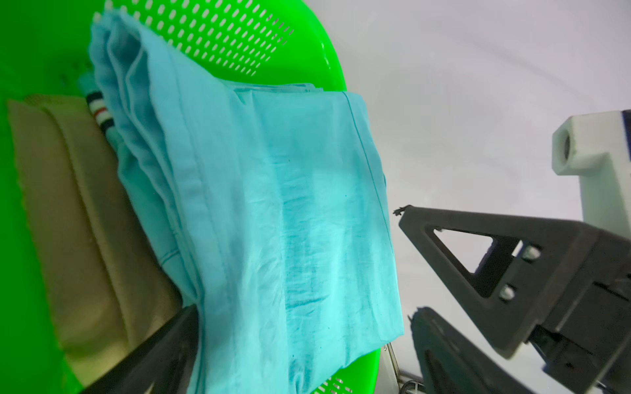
<question>what's the side-to-side gap from the fingers to the teal cloth at 255,179</question>
<answer>37 millimeters to the left</answer>
<question>In the wrist image, what vertical offset does the teal cloth at 255,179 have from the end effector's pointing axis?</question>
<answer>31 millimeters up</answer>
<question>Along the gripper's axis, how far is the teal cloth at 255,179 ahead of the jaws?</question>
<answer>70 millimeters</answer>
